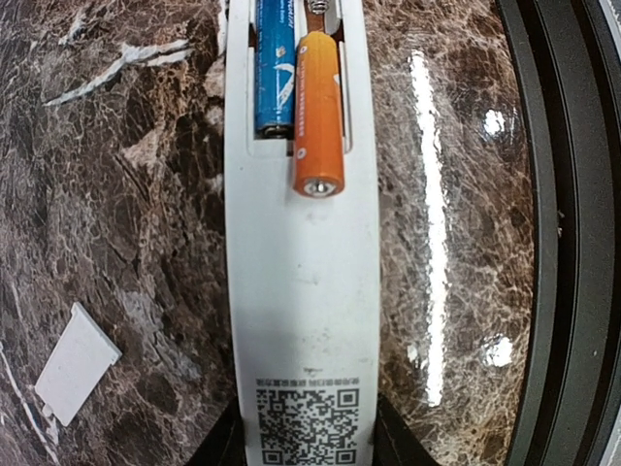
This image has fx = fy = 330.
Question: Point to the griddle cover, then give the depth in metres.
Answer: can't see any griddle cover

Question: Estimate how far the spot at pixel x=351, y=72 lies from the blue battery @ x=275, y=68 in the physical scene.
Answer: around 0.018 m

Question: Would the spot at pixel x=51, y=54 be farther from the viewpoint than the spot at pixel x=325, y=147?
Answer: yes

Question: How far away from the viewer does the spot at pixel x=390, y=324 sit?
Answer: around 0.093 m

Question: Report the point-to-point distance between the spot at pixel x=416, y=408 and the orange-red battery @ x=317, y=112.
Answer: around 0.092 m

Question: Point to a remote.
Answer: x=301, y=291

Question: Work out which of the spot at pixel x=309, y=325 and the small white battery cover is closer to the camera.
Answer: the spot at pixel x=309, y=325

